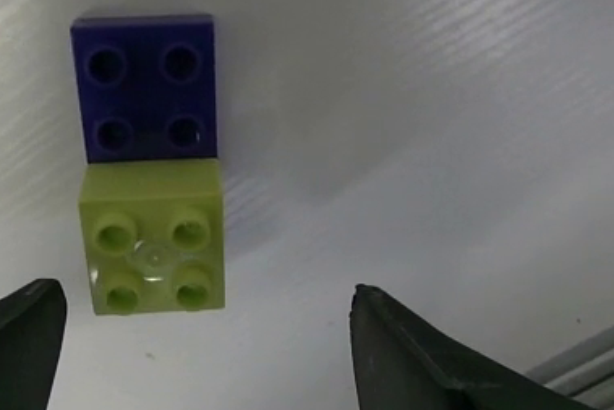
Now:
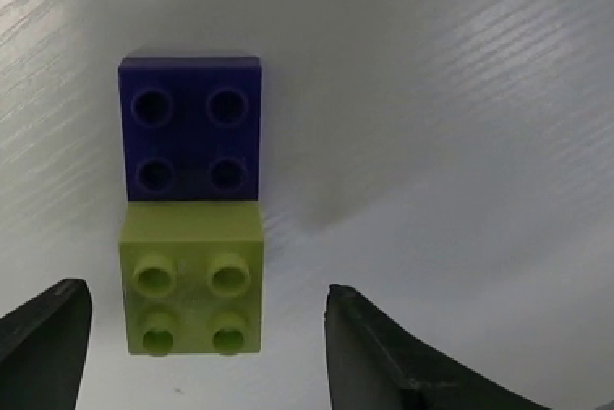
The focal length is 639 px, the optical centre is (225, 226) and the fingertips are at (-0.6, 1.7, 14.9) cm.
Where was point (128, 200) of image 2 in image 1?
[88, 161]
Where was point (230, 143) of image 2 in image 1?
[186, 100]
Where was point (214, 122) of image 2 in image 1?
[168, 79]
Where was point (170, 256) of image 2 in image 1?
[130, 214]
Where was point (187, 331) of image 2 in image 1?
[150, 288]
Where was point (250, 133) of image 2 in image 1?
[205, 89]
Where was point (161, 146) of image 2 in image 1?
[117, 105]
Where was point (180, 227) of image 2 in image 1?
[139, 185]
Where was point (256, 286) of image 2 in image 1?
[217, 240]
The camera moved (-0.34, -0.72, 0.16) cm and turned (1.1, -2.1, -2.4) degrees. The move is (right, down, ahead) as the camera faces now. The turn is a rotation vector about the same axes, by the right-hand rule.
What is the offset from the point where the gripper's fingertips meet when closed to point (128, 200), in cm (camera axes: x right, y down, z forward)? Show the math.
Match in image 1: (88, 161)
Lens distortion: small
Corrected for the turn = (88, 161) rotated by (-1.1, 2.1, 2.4) degrees = (115, 169)
Parallax in y = 169 - 200 = -31 px
Pixels from centre = 169 - 226 = -57 px
Depth = (focal length · move down - pixels from centre · move ahead) / parallax = (639 · (-0.72) - (-57) · 0.16) / (-31) = (-460.08 - (-9.12)) / (-31) = -450.96 / (-31) = 14.5 cm
Right of the camera = (x - centre x) · depth / focal length = (128 - 225) · 14.5 / 639 = -2.2 cm
Down from the camera = (y - centre y) · depth / focal length = (200 - 226) · 14.5 / 639 = -0.6 cm
From the fingertips = (right, down, depth) - fingertips = (-2.2, -0.6, 14.5) - (-0.6, 1.7, 14.9) = (-1.6, -2.3, -0.4) cm
Between the fingers? maybe
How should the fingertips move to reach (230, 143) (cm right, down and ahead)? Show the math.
Match in image 1: (186, 100)
Lens distortion: small
Corrected for the turn = (186, 100) rotated by (-1.1, 2.1, 2.4) degrees = (215, 112)
Parallax in y = 112 - 143 = -31 px
Pixels from centre = 112 - 226 = -114 px
Depth = (focal length · move down - pixels from centre · move ahead) / parallax = (639 · (-0.72) - (-114) · 0.16) / (-31) = (-460.08 - (-18.24)) / (-31) = -441.84 / (-31) = 14.3 cm
Right of the camera = (x - centre x) · depth / focal length = (230 - 225) · 14.3 / 639 = 0.1 cm
Down from the camera = (y - centre y) · depth / focal length = (143 - 226) · 14.3 / 639 = -1.9 cm
From the fingertips = (right, down, depth) - fingertips = (0.1, -1.9, 14.3) - (-0.6, 1.7, 14.9) = (0.7, -3.6, -0.6) cm
Between the fingers? no
